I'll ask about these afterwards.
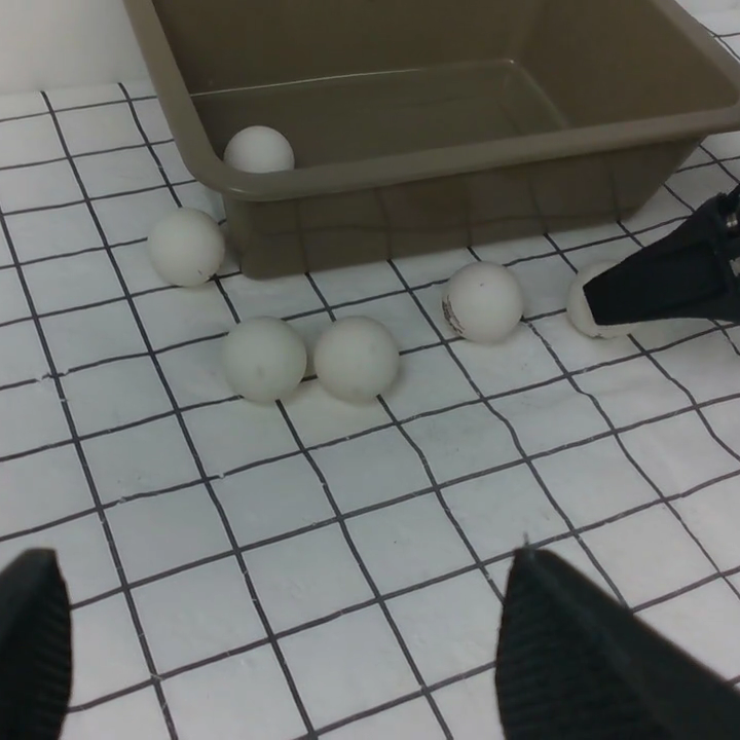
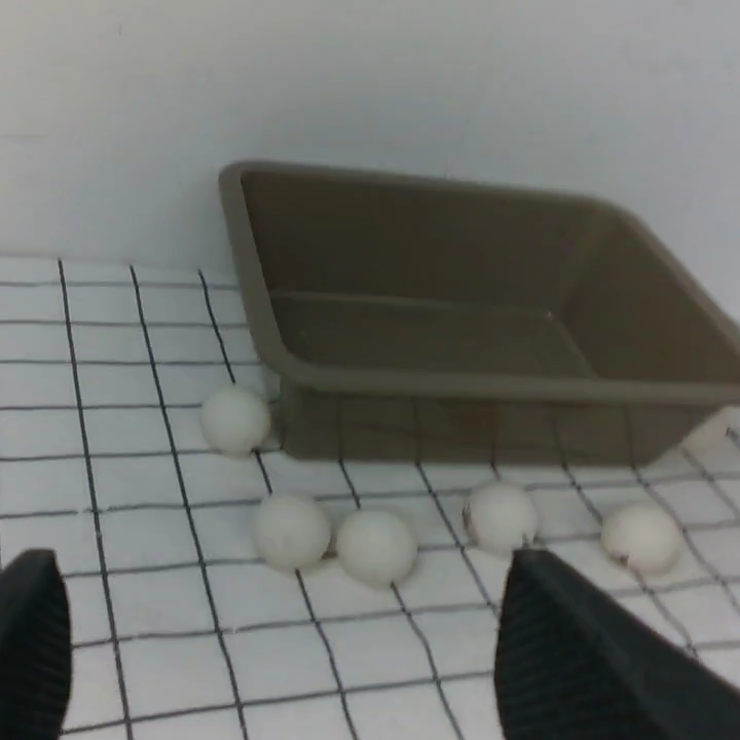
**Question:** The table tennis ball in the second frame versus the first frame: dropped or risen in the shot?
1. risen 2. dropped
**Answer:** 2

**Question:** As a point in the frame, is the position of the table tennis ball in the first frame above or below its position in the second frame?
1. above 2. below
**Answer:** 1

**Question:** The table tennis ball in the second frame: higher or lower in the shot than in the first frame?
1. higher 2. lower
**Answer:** 2

